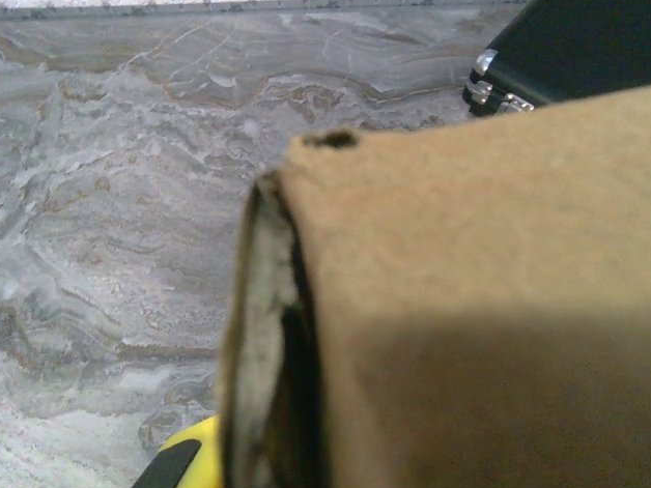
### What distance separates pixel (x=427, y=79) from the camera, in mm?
Around 416 mm.

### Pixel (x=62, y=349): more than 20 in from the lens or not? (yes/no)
No.

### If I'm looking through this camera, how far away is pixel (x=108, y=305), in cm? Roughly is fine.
Around 31 cm.

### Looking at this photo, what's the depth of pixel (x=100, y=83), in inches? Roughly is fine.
Around 16 in.

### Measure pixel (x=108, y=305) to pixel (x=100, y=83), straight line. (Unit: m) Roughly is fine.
Around 0.24 m.

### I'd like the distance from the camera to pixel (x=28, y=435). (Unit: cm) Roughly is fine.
Around 27 cm.

